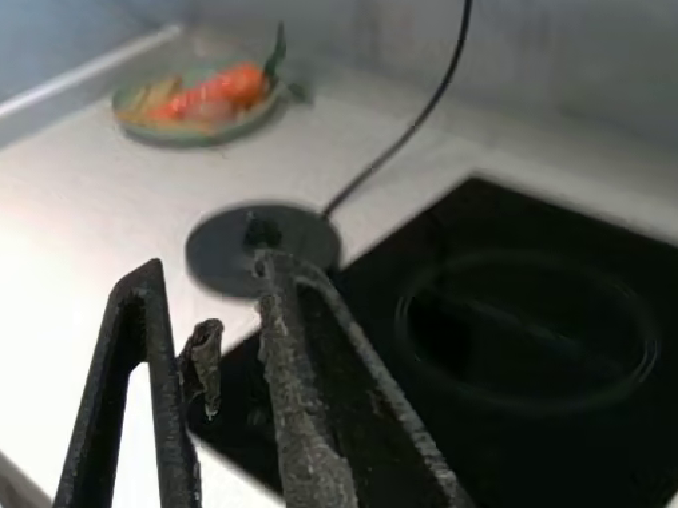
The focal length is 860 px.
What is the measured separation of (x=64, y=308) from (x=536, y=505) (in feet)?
1.339

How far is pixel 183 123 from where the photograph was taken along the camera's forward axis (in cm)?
94.4

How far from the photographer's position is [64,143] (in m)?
0.963

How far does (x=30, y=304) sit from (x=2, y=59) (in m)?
0.353

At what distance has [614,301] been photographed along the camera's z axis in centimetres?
72.6

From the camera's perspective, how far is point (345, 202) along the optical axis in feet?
2.788

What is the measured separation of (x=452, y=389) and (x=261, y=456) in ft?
0.496

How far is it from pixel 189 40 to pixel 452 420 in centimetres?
70.3

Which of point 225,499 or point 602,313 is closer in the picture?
point 225,499

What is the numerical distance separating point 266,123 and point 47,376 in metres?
0.440

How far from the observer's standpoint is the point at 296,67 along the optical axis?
104.5cm

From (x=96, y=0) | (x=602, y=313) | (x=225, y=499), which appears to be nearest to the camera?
(x=225, y=499)

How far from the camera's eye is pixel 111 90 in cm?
105.8

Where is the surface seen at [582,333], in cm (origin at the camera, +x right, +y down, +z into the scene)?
(17.8, 6.2, 69.6)

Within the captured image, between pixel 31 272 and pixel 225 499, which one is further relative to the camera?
pixel 31 272

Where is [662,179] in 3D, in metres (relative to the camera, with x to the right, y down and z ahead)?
(0.279, -0.063, 0.838)

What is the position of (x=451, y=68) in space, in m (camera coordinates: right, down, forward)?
(0.106, -0.183, 0.911)

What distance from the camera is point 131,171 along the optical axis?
0.909 m

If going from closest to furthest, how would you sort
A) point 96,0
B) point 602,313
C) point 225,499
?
1. point 225,499
2. point 602,313
3. point 96,0

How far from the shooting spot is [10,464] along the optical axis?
1.902ft

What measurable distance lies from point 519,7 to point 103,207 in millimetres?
438

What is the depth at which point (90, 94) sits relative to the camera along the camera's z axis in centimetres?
103.5

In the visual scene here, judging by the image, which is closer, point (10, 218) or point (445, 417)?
point (445, 417)
